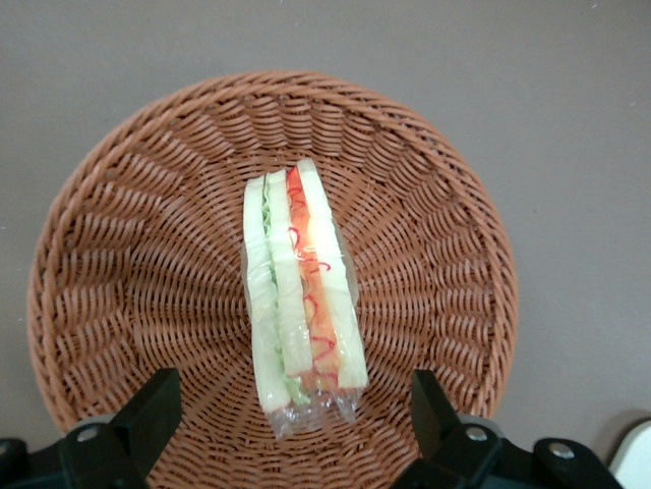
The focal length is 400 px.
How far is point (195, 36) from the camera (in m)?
0.276
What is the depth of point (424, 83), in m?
0.290
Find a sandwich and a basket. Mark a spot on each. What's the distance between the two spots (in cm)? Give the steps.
Sandwich: at (300, 294), depth ≈ 17.9 cm
Basket: at (112, 266), depth ≈ 26.2 cm
Gap across the image ≈ 13.2 cm
Depth gap = 26.2 − 17.9 = 8.3 cm
Total distance = √(gap across the image² + depth gap²) = √(13.2² + 8.3²) = 15.6 cm
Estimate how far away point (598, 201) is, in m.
0.307
